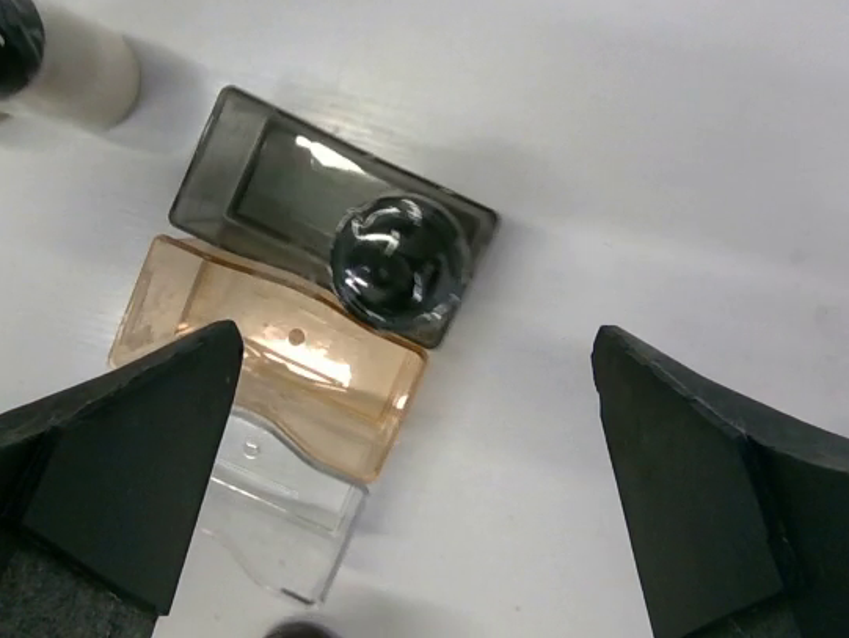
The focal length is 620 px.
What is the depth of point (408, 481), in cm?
39.9
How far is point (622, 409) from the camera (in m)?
0.124
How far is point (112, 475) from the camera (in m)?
0.094
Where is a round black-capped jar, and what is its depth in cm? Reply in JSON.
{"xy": [400, 263], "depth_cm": 26.9}
